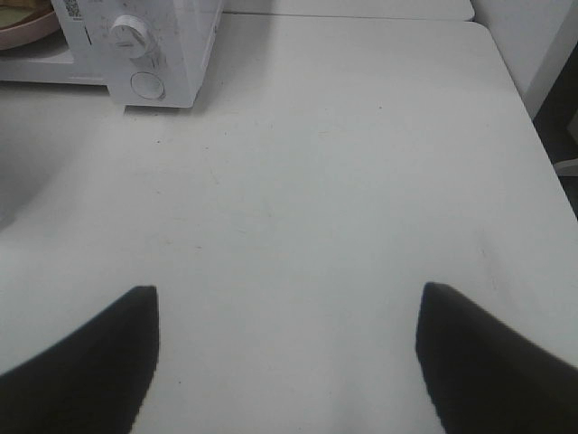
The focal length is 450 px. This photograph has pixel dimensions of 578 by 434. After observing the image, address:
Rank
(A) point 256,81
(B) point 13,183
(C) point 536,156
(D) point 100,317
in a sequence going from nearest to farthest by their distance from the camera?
1. (D) point 100,317
2. (B) point 13,183
3. (C) point 536,156
4. (A) point 256,81

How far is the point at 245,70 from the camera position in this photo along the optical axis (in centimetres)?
59.8

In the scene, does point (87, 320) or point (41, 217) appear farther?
point (41, 217)

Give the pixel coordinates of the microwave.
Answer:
(172, 45)

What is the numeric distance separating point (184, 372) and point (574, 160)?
130.1 cm

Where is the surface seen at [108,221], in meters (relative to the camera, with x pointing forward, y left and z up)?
(0.439, 0.174, -0.020)

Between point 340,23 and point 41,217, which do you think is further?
point 340,23

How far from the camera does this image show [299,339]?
36.4 centimetres

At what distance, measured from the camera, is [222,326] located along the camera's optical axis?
37.1cm

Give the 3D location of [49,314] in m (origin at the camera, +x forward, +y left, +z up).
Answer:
(0.378, 0.199, -0.095)

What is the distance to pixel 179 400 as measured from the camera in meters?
0.336

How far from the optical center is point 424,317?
117mm

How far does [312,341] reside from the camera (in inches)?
14.30

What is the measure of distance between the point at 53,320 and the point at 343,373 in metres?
0.239

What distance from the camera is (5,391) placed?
0.232 feet

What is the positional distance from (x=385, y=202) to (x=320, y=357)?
0.174 m

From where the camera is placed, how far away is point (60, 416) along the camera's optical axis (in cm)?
6.9

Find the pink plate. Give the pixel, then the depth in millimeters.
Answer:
(18, 34), 506 millimeters

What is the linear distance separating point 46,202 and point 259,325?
251mm
